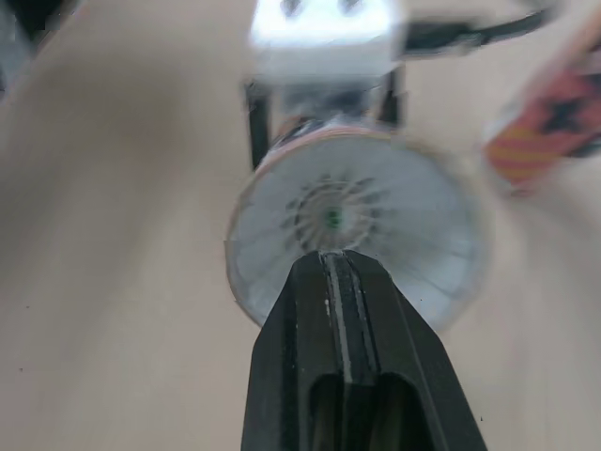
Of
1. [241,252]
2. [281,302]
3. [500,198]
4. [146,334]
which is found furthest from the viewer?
[500,198]

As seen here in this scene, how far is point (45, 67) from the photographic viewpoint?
26.6 centimetres

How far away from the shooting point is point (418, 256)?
117mm

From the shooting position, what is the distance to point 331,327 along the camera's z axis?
63mm

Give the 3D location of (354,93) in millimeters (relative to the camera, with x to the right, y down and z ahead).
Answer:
(18, -45, 124)

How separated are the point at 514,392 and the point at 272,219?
208 millimetres

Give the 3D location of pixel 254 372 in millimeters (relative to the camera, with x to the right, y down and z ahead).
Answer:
(-8, 24, 61)

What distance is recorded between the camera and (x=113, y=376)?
19.7 cm

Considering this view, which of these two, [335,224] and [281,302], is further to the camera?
[335,224]

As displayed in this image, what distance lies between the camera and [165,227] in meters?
0.232

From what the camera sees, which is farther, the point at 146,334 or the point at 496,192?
the point at 496,192

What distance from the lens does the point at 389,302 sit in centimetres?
6.9

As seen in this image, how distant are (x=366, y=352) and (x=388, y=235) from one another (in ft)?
0.210

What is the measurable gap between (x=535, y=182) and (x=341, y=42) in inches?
8.68

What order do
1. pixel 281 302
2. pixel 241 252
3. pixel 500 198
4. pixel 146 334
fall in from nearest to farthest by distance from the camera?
pixel 281 302 → pixel 241 252 → pixel 146 334 → pixel 500 198

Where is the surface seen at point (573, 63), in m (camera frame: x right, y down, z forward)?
(0.155, -0.093, 0.208)

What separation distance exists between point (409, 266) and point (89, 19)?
0.316 m

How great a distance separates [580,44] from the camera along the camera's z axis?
20.6cm

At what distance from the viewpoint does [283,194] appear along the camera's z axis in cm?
11.0

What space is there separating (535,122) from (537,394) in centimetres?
17.2

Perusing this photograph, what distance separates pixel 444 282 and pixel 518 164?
0.195 meters

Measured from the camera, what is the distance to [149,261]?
222mm
